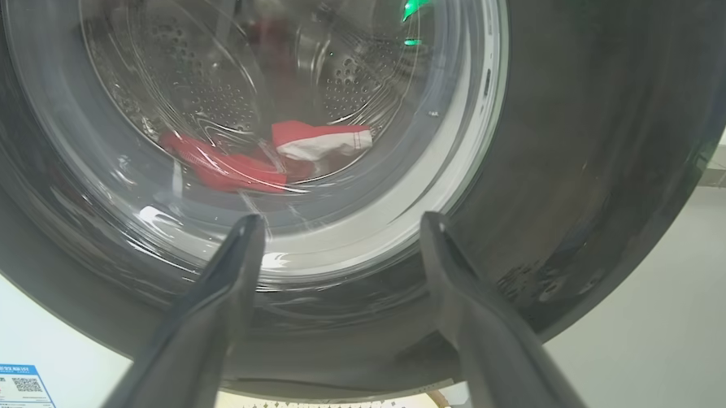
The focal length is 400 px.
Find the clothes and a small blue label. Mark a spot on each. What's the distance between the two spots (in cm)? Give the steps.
Clothes: at (235, 167), depth ≈ 40.3 cm
Small blue label: at (16, 389), depth ≈ 43.5 cm
Gap in the image plane ≈ 36.4 cm
Depth gap = 43.5 − 40.3 = 3.2 cm
Distance = √(gap in the image plane² + depth gap²) = √(36.4² + 3.2²) = 36.5 cm
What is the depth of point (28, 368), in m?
0.417
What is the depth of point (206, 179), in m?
0.396
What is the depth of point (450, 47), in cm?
30.0
